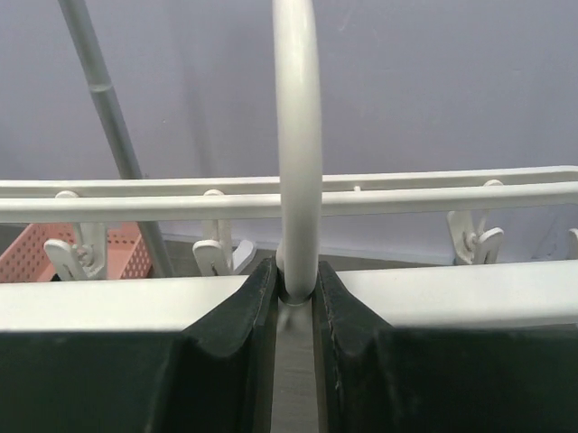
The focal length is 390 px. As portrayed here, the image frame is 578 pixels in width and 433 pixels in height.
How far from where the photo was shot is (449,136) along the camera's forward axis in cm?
56.8

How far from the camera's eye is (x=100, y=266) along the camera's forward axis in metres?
0.218

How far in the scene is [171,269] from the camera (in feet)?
1.768

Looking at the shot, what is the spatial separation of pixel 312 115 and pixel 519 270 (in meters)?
0.118

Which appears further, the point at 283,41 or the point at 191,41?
the point at 191,41

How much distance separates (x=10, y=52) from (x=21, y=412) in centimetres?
75.9

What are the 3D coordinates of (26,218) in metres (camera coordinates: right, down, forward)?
(-0.133, 0.001, 0.201)

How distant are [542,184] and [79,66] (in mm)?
644

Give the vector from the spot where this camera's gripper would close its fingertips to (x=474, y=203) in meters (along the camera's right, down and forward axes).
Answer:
(0.091, -0.026, 0.042)

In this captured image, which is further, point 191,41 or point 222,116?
point 222,116

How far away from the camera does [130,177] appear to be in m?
0.428

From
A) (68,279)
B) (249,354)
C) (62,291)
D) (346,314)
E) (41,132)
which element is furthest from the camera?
(41,132)

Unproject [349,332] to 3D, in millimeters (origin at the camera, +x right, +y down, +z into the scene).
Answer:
(12, 24, 79)

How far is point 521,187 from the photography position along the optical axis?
0.192 meters

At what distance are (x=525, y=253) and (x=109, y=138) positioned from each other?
66.8 cm

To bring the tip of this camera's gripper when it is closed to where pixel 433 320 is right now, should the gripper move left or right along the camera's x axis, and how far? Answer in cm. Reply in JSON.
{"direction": "right", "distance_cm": 5.0}

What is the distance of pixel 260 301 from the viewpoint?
100mm

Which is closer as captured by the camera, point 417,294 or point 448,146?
point 417,294

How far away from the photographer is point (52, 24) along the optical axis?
1.886 feet

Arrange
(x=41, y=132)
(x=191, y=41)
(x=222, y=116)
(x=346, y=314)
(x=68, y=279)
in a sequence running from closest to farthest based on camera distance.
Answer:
1. (x=346, y=314)
2. (x=68, y=279)
3. (x=191, y=41)
4. (x=222, y=116)
5. (x=41, y=132)

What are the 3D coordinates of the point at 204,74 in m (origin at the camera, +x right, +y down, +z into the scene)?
(-0.123, -0.209, 0.579)

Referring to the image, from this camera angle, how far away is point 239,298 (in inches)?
4.06

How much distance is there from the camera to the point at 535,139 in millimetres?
547

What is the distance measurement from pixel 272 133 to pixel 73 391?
1.978 feet

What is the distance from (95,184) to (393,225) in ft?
1.828

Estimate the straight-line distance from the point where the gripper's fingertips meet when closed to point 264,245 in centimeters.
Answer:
59.2

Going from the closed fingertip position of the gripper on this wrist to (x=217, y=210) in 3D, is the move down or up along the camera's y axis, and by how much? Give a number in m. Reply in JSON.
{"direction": "up", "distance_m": 0.023}
